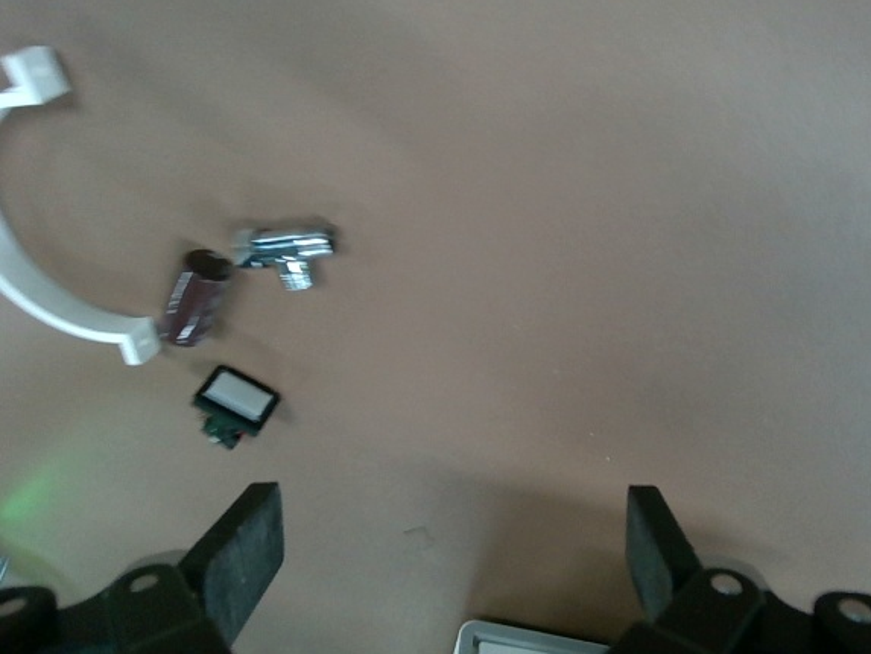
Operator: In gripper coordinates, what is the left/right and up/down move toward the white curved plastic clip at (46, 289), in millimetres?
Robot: Left by 290mm, up by 46mm
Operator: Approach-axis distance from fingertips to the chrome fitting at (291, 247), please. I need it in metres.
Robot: Approximately 0.19m
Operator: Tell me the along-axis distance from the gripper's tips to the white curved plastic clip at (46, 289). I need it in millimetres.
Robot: Approximately 234mm
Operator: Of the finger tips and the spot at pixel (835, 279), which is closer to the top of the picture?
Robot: The spot at pixel (835, 279)
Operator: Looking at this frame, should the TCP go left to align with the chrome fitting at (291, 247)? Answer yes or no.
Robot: Yes
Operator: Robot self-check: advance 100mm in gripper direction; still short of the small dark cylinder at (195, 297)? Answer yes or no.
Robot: Yes
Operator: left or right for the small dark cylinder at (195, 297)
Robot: Left
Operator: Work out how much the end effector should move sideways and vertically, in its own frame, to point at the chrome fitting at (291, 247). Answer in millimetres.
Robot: Left by 107mm, up by 74mm
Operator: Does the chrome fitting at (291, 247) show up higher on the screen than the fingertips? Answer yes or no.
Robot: Yes
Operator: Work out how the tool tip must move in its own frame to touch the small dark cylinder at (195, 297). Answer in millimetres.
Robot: Left by 173mm, up by 43mm, forward by 203mm
